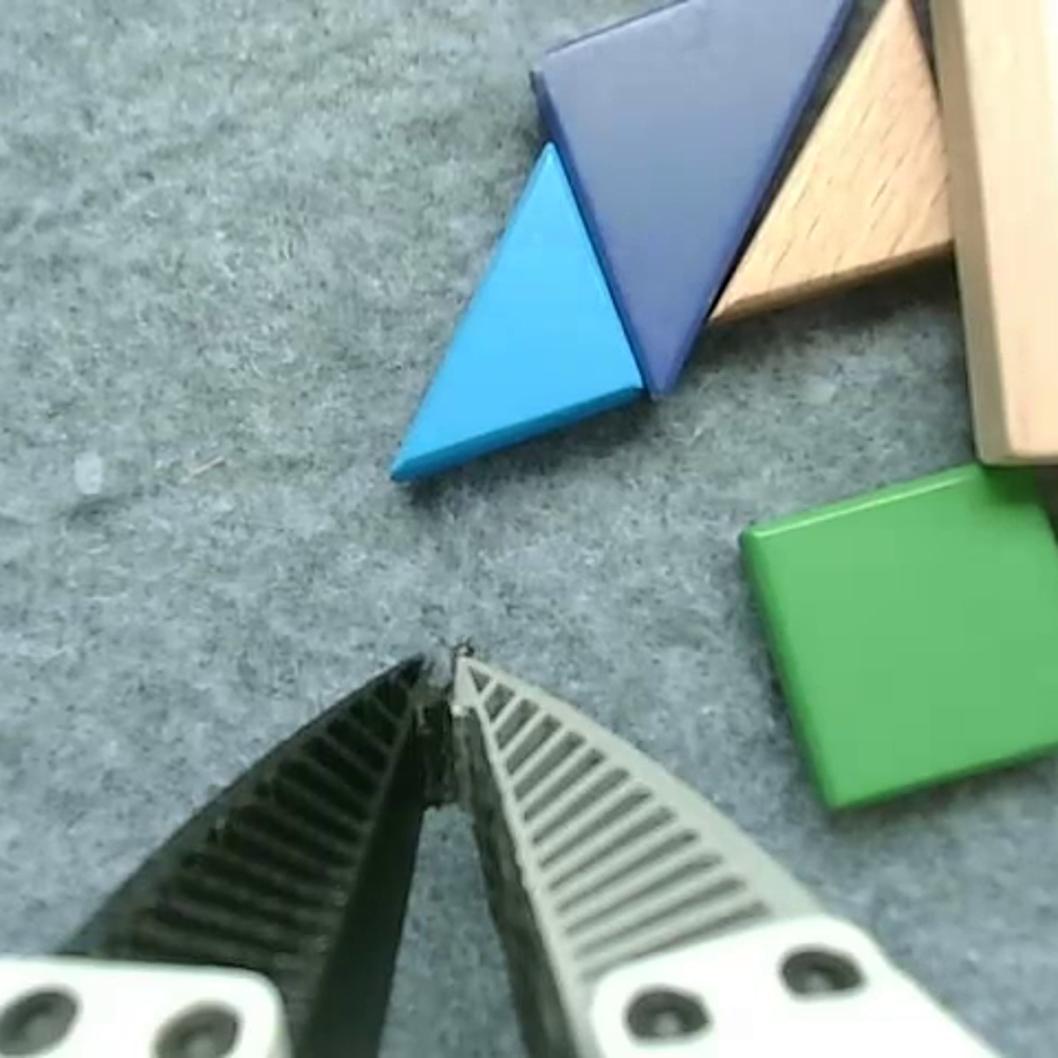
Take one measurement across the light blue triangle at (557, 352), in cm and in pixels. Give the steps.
Real size ≈ 2.4 cm
Opposite edges: (467, 309), (637, 392)
Size in pixels = √((637 − 467)² + (392 − 309)²) = 189 px
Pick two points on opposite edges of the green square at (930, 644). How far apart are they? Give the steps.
Real size ≈ 3.4 cm
Opposite edges: (886, 490), (967, 772)
Size in pixels = √((967 − 886)² + (772 − 490)²) = 293 px
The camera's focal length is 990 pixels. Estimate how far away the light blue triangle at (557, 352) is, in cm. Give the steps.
Distance = focal length × real size ÷ size in pixels = 990 × 2.4 ÷ 189 = 12.6 cm
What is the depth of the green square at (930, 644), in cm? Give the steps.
Distance = focal length × real size ÷ size in pixels = 990 × 3.4 ÷ 293 = 11.5 cm
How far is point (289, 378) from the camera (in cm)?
13.8
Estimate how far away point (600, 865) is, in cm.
8.9
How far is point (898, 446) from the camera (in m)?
0.129
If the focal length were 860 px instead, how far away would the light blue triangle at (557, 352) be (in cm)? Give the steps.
Distance = focal length × real size ÷ size in pixels = 860 × 2.4 ÷ 189 = 10.9 cm
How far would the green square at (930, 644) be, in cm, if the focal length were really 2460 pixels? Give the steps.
Distance = focal length × real size ÷ size in pixels = 2460 × 3.4 ÷ 293 = 28.5 cm
